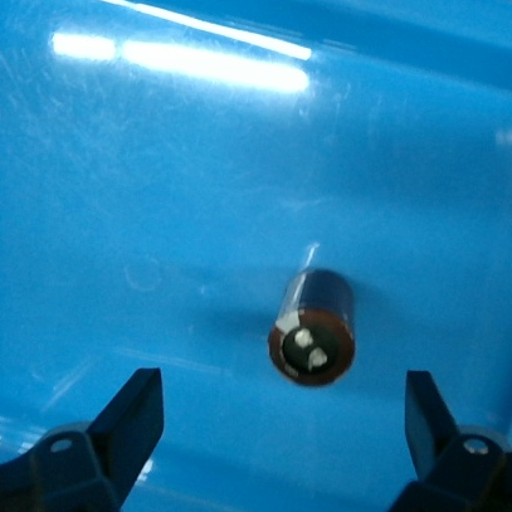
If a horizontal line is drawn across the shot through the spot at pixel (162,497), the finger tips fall above it.
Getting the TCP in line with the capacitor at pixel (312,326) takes 10 mm right and 27 mm up.
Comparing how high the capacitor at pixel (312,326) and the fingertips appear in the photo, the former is higher.
